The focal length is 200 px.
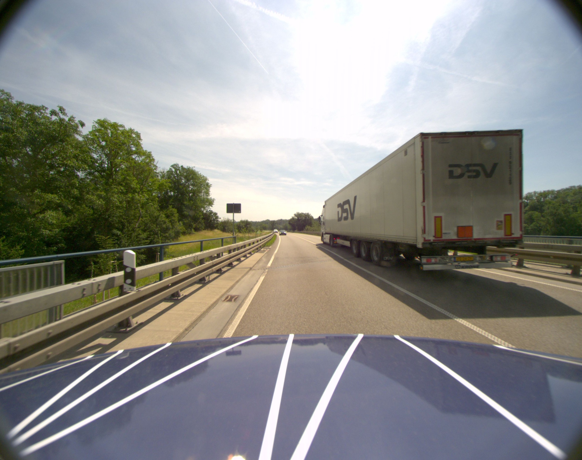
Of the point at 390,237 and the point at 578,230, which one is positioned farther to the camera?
the point at 390,237

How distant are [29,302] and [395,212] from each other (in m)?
7.72

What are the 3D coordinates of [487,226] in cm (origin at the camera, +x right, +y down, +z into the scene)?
(351, -9, 368)

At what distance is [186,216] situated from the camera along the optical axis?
6223 centimetres

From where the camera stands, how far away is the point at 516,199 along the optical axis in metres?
3.70

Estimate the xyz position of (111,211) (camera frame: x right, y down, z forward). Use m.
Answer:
(-23.78, -2.75, 26.92)

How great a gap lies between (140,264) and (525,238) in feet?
120

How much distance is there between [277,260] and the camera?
430 inches

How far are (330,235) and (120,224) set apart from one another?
92.5ft

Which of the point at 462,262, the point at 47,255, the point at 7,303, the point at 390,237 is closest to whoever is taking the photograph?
the point at 7,303

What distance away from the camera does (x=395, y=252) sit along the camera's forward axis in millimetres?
6692

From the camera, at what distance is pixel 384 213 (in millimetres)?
7096

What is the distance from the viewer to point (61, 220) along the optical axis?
24035 mm

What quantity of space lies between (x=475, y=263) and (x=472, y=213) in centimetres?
114

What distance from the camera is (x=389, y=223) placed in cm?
681

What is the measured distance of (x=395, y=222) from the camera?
20.9ft

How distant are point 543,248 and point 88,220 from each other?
37152 mm

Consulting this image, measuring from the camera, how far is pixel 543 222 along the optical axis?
3736 millimetres

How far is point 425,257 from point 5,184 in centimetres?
2873

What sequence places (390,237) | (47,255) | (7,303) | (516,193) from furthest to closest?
(47,255) → (390,237) → (516,193) → (7,303)

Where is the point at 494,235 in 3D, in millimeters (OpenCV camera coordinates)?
(3674, 68, 3715)

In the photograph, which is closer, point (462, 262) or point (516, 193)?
point (516, 193)
